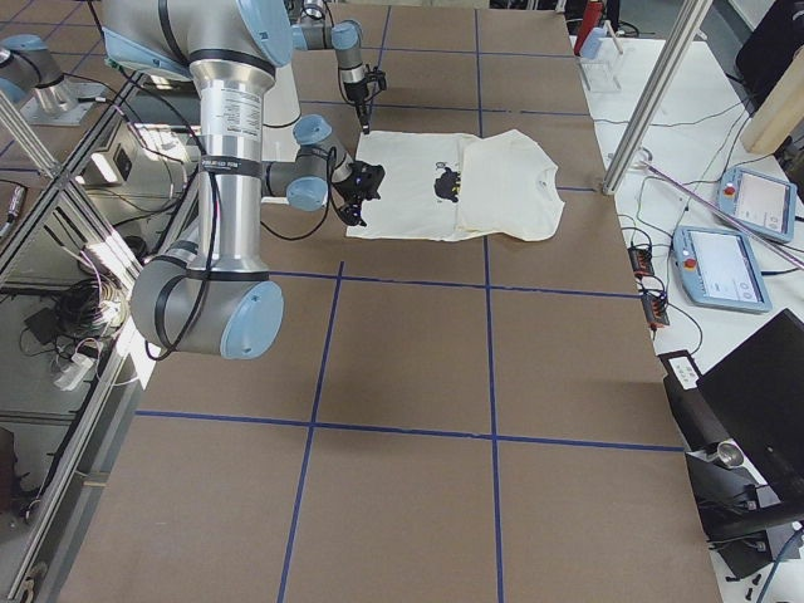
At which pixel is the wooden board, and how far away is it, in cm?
(782, 116), 158.9 cm
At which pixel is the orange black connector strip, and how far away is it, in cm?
(653, 299), 128.8 cm
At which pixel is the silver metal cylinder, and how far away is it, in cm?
(729, 451), 105.8 cm
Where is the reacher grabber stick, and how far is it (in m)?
(642, 163), 1.664 m
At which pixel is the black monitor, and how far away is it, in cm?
(755, 388), 86.4 cm
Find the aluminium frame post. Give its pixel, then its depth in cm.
(687, 21), 101.2 cm
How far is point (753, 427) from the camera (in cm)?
89.8
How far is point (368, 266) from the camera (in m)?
1.272
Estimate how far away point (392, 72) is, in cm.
185.4
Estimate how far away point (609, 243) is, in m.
1.325
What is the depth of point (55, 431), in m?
1.735
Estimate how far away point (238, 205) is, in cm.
64.8
